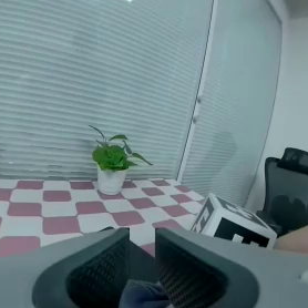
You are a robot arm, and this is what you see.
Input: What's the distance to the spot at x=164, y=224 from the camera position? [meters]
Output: The estimated depth of the spot at x=164, y=224 from the camera is 0.454 m.
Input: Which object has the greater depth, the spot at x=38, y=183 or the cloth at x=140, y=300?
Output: As for the spot at x=38, y=183 and the cloth at x=140, y=300, the farther away is the spot at x=38, y=183.
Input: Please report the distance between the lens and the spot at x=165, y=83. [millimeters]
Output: Relative to the camera, the spot at x=165, y=83 sits at a depth of 718 mm.
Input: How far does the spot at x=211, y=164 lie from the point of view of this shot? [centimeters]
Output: Measured from the camera, the spot at x=211, y=164 is 106.8 cm away.
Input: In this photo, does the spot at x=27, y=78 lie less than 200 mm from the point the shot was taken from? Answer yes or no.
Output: no
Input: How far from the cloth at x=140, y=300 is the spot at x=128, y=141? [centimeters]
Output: The 3D distance between the spot at x=128, y=141 and the cloth at x=140, y=300 comes to 60.1 cm.
